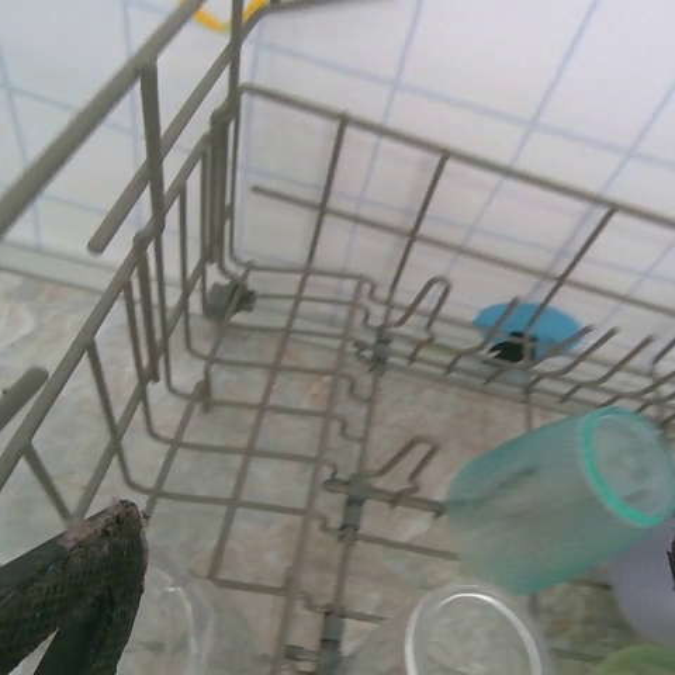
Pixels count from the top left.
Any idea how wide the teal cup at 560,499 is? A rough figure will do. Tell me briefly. About 7 cm.
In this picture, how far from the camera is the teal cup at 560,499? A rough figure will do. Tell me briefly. Roughly 24 cm from the viewpoint.
